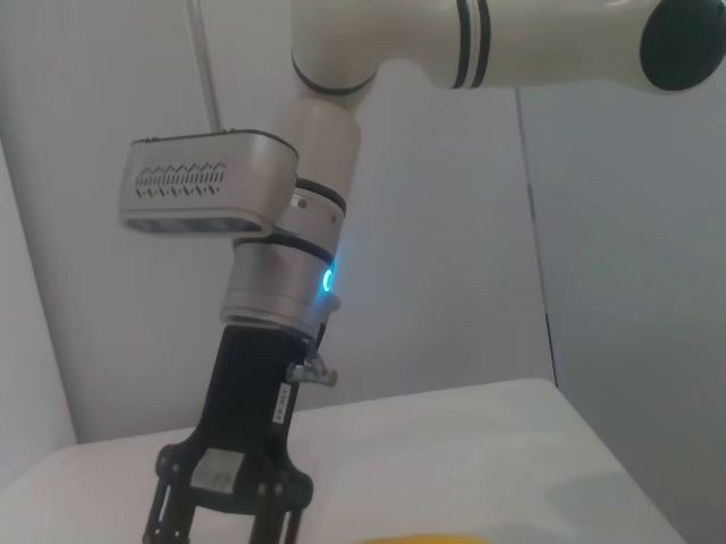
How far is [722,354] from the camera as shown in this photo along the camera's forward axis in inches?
22.98

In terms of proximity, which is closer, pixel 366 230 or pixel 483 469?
pixel 483 469

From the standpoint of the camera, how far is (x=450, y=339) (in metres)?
0.885

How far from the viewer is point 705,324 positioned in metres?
0.602

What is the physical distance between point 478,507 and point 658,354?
27.3 cm

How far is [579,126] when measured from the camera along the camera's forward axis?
30.56 inches

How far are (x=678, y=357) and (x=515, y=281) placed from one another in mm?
263

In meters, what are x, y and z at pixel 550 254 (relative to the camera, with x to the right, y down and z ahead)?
(0.245, -0.026, 0.868)

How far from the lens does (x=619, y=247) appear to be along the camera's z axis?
728 millimetres

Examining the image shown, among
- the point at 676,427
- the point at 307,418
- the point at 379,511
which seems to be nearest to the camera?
the point at 379,511

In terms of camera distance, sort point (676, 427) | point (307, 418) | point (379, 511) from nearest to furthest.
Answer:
point (379, 511) → point (676, 427) → point (307, 418)

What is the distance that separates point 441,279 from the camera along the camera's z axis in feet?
2.878

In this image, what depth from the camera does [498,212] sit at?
873 mm

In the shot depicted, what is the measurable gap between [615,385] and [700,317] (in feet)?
0.634

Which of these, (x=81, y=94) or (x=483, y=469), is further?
(x=81, y=94)

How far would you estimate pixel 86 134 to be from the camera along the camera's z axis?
0.838m

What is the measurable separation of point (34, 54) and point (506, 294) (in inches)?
25.34

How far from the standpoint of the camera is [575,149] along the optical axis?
792mm

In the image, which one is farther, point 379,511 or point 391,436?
point 391,436

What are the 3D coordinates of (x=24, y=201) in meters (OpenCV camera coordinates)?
(-0.404, -0.090, 0.853)

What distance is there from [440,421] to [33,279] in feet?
1.724

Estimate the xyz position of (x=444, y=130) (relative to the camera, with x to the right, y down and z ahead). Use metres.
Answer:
(0.110, -0.179, 0.859)

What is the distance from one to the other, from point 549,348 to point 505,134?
0.280 m
